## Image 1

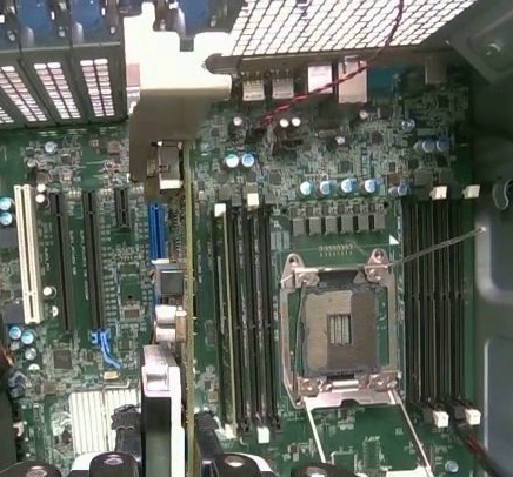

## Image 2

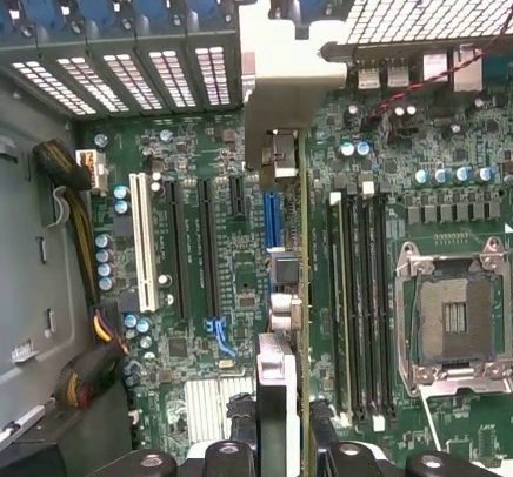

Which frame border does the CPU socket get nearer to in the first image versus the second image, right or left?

Left

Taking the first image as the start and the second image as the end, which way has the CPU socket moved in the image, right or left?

Right

